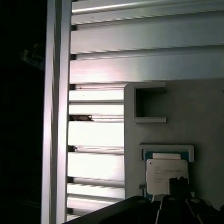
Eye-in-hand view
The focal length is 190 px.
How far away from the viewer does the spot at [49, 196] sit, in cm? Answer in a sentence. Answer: From the viewpoint of this photo, the spot at [49, 196] is 22.8 cm away.
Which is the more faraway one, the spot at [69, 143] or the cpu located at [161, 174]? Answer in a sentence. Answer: Between the spot at [69, 143] and the cpu located at [161, 174], the object deeper in the scene is the spot at [69, 143].
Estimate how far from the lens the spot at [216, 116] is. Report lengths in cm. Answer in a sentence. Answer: The z-distance from the camera to the spot at [216, 116] is 18.0 cm.
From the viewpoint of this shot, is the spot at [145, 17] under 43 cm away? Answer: Yes.
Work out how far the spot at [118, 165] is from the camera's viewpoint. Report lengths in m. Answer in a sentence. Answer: Looking through the camera, the spot at [118, 165] is about 0.215 m away.
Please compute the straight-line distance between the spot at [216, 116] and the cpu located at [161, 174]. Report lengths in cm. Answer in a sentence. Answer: The distance of the spot at [216, 116] from the cpu located at [161, 174] is about 8.0 cm.
